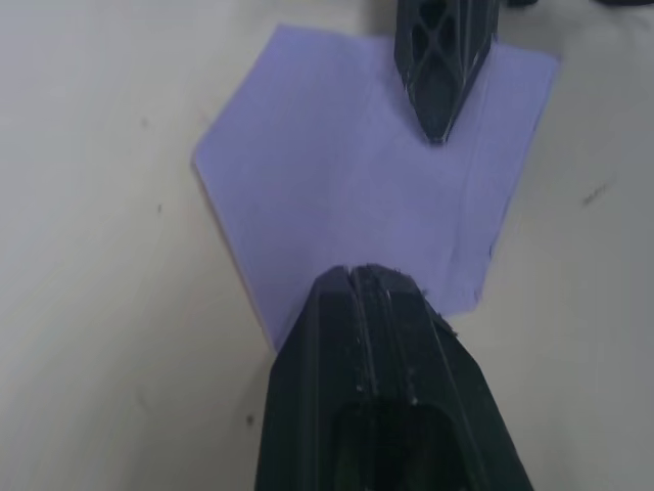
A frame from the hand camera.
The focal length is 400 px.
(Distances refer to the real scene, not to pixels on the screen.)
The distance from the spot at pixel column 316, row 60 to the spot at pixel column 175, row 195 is 0.063m.
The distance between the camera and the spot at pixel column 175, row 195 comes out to 0.115m.
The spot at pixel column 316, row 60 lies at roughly 0.131m from the camera.
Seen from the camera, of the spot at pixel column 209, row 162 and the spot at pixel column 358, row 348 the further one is the spot at pixel column 209, row 162.
